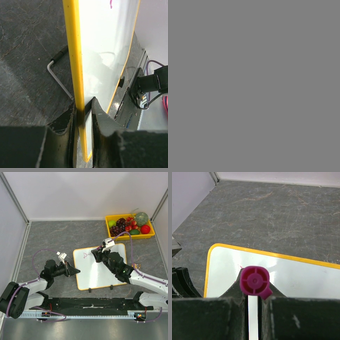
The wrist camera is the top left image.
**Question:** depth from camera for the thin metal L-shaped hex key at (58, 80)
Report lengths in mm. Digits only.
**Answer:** 243

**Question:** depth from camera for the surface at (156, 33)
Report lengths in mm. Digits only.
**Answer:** 672

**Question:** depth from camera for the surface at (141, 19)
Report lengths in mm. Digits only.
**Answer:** 661

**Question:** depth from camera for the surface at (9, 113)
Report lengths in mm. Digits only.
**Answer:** 173

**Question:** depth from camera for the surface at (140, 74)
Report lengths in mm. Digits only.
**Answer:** 563

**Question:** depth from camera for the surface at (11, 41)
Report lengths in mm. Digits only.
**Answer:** 195

